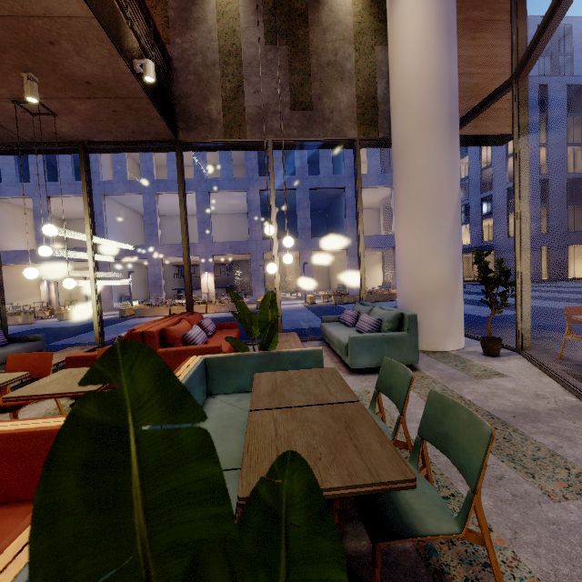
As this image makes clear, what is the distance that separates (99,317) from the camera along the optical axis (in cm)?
640

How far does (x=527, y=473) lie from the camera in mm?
2105

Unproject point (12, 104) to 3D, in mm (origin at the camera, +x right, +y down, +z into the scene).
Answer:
(-4617, -3096, 4820)

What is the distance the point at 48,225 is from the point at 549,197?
133 feet

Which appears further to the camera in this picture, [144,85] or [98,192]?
[98,192]

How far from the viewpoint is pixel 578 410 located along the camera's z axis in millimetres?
2957

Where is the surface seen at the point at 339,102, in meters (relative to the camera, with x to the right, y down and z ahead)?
(1.10, -4.26, 6.56)

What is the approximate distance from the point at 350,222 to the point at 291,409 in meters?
23.6

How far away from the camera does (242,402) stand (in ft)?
8.30

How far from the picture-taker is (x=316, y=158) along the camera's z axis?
30.2m

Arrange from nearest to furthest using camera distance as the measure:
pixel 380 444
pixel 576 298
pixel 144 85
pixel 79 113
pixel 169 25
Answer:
pixel 380 444 < pixel 144 85 < pixel 79 113 < pixel 169 25 < pixel 576 298

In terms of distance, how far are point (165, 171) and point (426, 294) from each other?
31.8 meters

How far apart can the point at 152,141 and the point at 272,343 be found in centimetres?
566

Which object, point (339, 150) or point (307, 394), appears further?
point (339, 150)

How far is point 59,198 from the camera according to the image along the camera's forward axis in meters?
22.7

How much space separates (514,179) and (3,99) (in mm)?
8485

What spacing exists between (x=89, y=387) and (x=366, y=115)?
7.24m

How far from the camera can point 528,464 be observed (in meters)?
2.20

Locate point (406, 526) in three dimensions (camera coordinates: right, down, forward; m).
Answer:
(0.47, 0.96, 1.18)

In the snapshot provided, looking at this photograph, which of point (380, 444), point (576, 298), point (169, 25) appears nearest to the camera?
point (380, 444)

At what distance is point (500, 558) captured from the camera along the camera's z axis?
4.92 feet

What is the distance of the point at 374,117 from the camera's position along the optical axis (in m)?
6.64

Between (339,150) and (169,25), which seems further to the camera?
(339,150)
